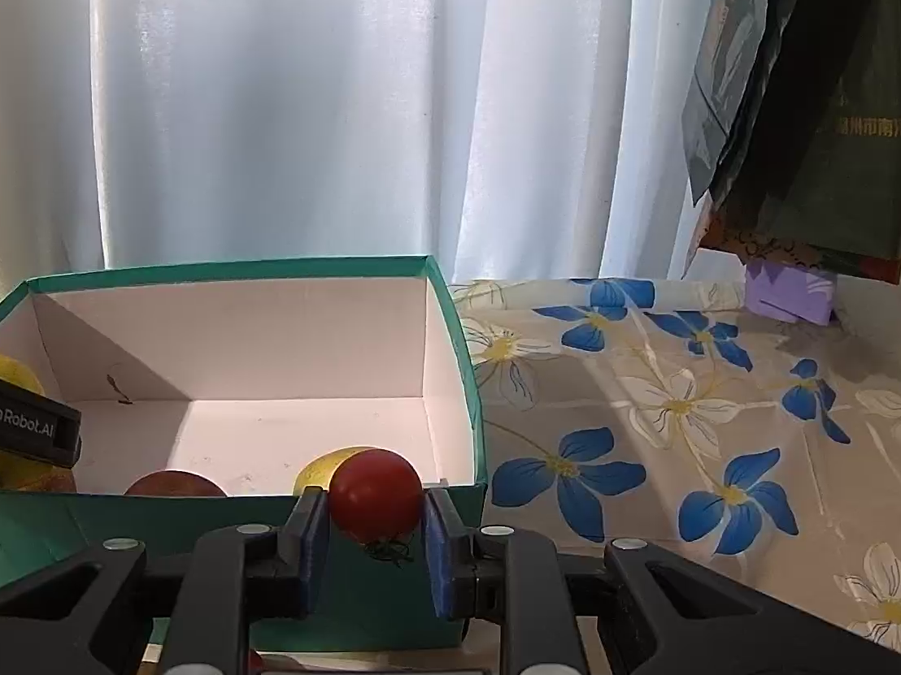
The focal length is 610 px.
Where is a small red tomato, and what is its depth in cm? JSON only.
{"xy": [376, 491], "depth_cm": 13.5}
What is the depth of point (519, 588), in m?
0.08
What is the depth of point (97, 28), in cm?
40.4
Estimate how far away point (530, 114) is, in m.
0.50
